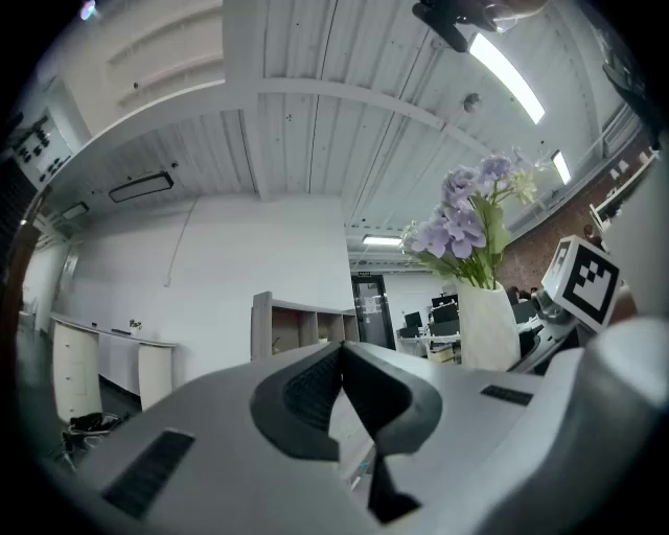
> At what distance from the camera does the spot at x=282, y=173 appear? Write numbers in words.
one hundred sixty-six centimetres
> Measure how much further back the spot at x=306, y=126 is relative to the spot at x=454, y=219. Write numbers in words.
one hundred nine centimetres
> Which is at a greater distance from the camera, the spot at x=200, y=283 or the spot at x=325, y=386?
the spot at x=200, y=283
> What depth does the camera see the spot at x=328, y=172 at? Write numbers in words.
one hundred seventy-four centimetres
> From the camera, how far is the spot at x=239, y=237? Write numbers in words.
one hundred fifty-two centimetres
